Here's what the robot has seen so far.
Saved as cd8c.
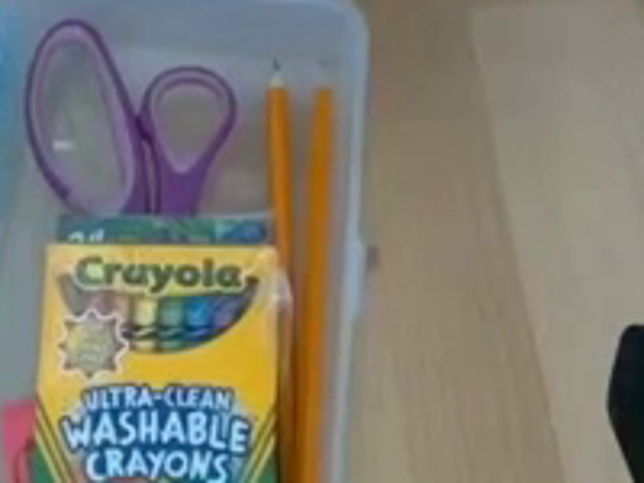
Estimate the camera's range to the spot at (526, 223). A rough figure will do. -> 38 cm.
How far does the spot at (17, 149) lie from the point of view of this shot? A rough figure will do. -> 36 cm.
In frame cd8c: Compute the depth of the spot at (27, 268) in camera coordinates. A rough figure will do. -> 35 cm.
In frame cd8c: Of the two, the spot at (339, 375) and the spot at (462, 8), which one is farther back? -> The spot at (462, 8).
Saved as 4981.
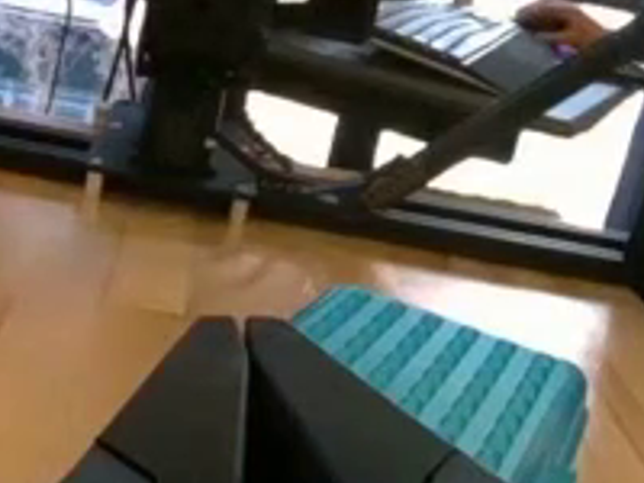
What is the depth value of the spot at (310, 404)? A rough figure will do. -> 8 cm.
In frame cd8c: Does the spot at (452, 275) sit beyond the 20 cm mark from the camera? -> Yes.
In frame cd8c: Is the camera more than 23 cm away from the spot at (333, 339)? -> Yes.
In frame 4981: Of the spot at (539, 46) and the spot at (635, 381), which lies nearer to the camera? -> The spot at (635, 381).
